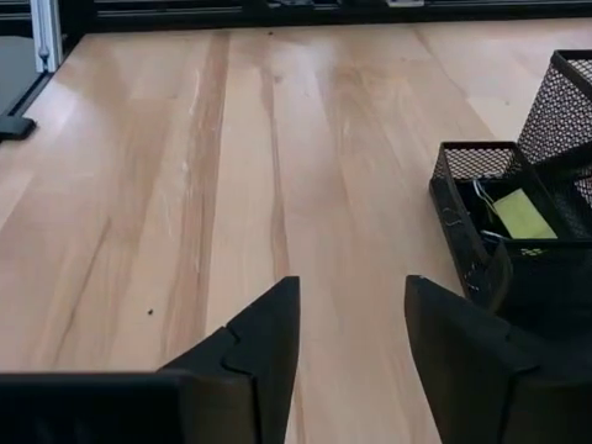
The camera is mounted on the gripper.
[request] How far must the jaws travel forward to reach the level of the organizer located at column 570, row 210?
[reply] 0.117 m
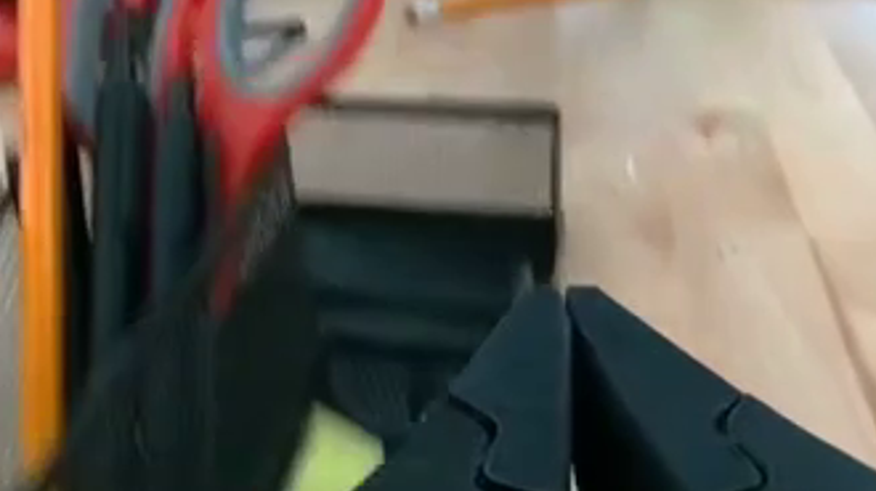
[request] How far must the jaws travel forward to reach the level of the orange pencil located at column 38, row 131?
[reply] 0.064 m
